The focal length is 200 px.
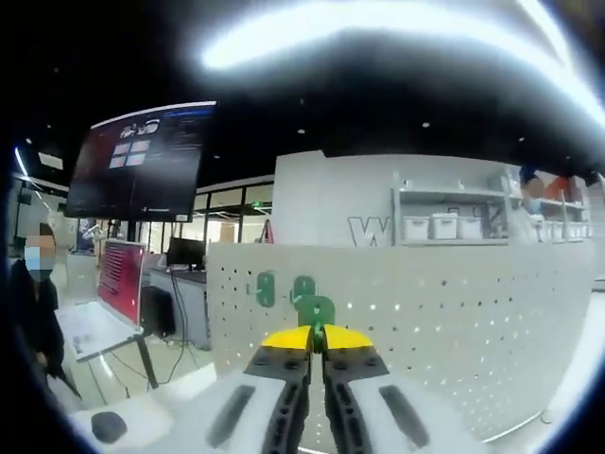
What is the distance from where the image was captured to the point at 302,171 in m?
2.899

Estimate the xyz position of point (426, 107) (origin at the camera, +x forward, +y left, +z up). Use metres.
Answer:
(1.739, -1.324, 1.474)

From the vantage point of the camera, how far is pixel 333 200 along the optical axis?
281.0 centimetres

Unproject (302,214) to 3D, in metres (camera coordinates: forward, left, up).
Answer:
(2.791, 0.159, 0.254)

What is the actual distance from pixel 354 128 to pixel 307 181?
3.363 ft

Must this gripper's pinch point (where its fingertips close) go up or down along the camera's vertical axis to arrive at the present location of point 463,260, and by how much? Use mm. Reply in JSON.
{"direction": "up", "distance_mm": 25}

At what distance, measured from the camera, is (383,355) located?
184 mm

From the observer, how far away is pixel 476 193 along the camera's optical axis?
1.678 metres

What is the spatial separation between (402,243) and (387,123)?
5.061 feet

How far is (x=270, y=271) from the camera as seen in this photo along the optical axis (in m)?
0.237

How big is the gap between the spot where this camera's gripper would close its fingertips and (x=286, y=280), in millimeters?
110

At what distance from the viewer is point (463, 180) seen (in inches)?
87.71

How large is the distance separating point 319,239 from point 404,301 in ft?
8.369

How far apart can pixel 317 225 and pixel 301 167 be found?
3.065 ft

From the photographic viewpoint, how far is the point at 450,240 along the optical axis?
171.6 centimetres

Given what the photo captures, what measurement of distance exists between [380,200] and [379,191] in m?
0.125

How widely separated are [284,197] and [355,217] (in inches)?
42.63

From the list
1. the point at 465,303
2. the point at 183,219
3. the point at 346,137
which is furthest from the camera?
the point at 346,137

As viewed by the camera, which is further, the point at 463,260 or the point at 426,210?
the point at 426,210

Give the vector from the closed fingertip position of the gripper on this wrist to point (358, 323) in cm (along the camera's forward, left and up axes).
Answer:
(7.0, -3.7, -4.4)

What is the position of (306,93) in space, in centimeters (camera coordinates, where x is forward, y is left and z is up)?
(186.2, 8.6, 157.3)

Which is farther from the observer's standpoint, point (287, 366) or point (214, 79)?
point (214, 79)

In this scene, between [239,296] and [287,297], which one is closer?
[287,297]

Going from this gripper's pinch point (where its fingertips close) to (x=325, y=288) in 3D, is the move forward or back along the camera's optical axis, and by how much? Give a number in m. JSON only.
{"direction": "forward", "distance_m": 0.086}

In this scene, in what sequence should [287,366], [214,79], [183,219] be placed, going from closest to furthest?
[287,366]
[183,219]
[214,79]

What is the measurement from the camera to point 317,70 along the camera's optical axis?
153.3cm

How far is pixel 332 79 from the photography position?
5.409ft
